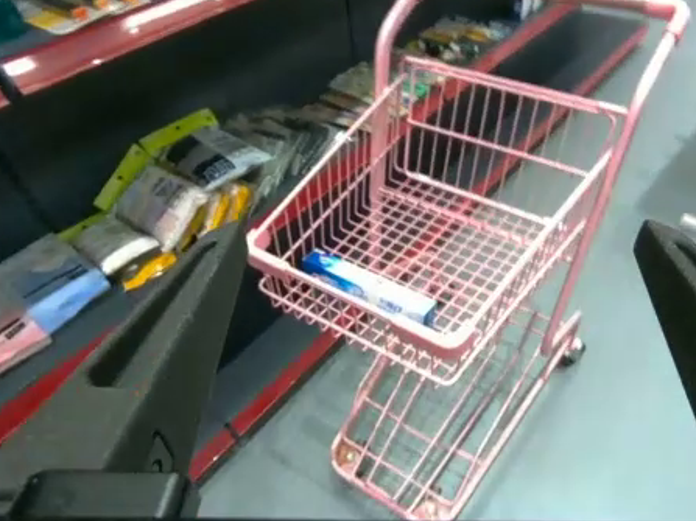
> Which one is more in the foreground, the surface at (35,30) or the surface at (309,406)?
surface at (35,30)
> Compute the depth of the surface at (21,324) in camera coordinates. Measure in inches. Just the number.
34.1
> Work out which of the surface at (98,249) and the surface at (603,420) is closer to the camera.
surface at (98,249)
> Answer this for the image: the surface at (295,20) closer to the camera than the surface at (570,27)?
yes
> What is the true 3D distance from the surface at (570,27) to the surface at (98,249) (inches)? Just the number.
85.7
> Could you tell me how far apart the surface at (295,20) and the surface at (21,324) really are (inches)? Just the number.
33.4
